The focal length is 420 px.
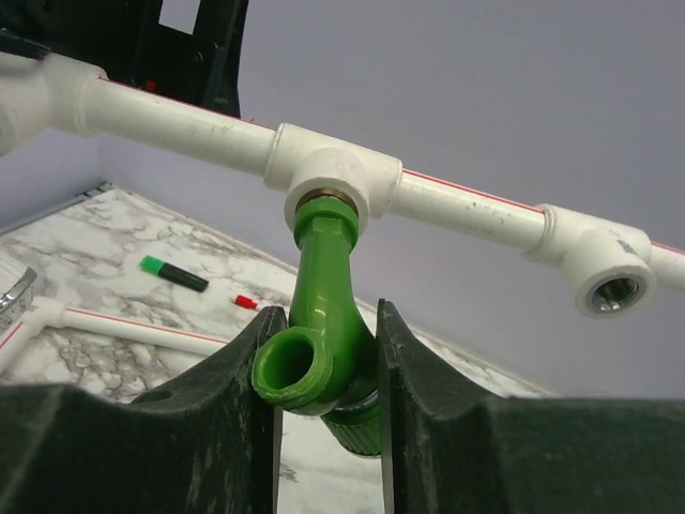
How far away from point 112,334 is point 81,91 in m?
0.43

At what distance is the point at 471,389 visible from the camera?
7.5 cm

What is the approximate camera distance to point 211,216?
781 mm

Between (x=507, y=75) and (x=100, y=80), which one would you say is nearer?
(x=100, y=80)

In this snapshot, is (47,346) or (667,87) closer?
(667,87)

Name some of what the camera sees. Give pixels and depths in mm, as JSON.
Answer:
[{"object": "faucet", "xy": [321, 311], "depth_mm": 129}, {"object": "tee", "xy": [332, 177], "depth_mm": 177}]

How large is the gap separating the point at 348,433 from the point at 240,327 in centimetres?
50.2

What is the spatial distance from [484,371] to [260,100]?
565 mm

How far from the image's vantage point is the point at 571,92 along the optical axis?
1.610ft

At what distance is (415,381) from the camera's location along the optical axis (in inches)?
3.11

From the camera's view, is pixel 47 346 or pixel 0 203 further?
pixel 0 203

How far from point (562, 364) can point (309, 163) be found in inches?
25.83

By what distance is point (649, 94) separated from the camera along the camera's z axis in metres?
0.47

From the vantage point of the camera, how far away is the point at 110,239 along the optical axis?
2.228 feet

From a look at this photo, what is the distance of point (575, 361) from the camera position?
2.210ft

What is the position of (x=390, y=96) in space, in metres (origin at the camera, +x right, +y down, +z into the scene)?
(0.060, -0.222, 0.569)

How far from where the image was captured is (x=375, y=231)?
688mm

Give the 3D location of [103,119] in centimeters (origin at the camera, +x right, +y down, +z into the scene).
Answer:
(-11.2, -6.5, 19.2)
